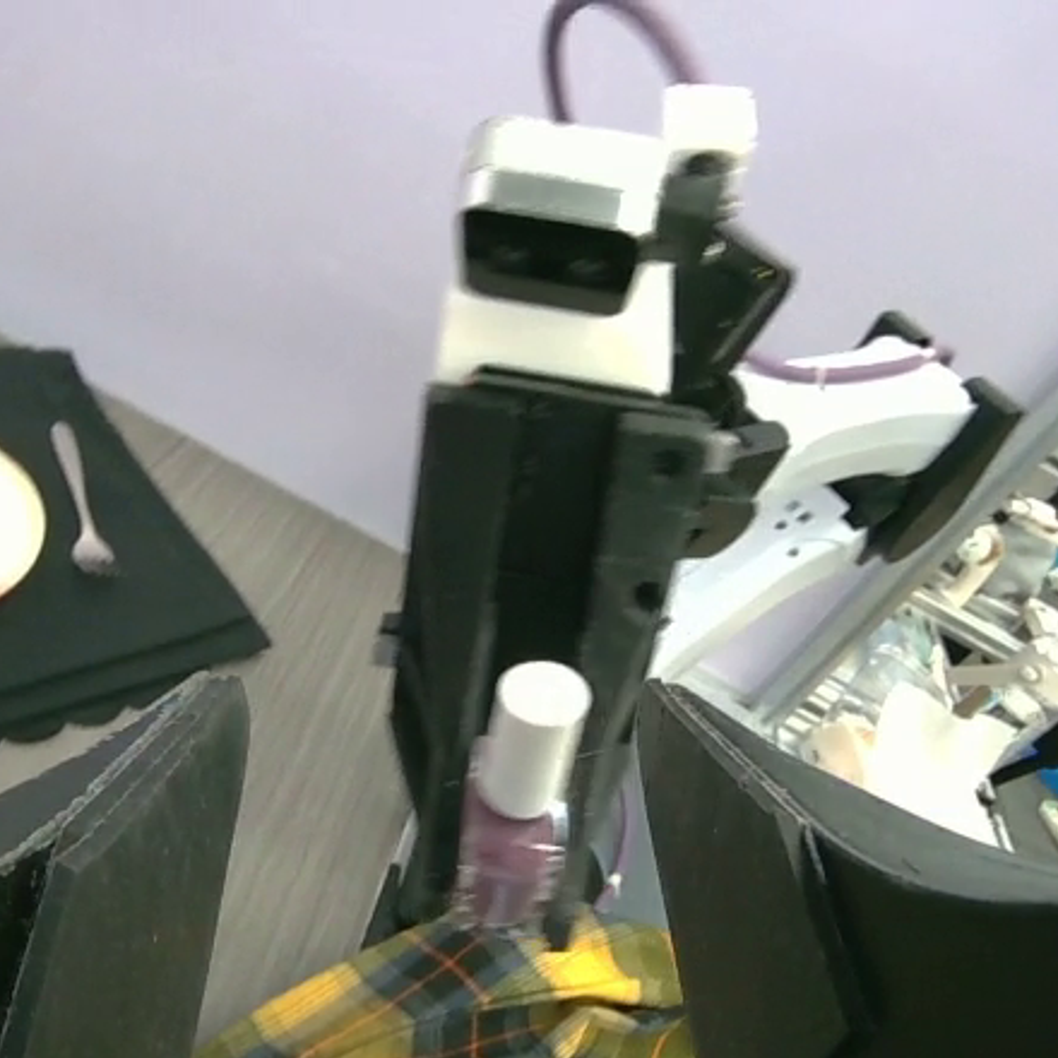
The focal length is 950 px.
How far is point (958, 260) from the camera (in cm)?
65.8
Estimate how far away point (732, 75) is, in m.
0.629
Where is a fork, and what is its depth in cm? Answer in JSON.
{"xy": [92, 554], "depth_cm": 65.6}
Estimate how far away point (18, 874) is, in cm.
7.2
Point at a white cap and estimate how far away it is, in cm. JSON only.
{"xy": [542, 703], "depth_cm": 17.2}
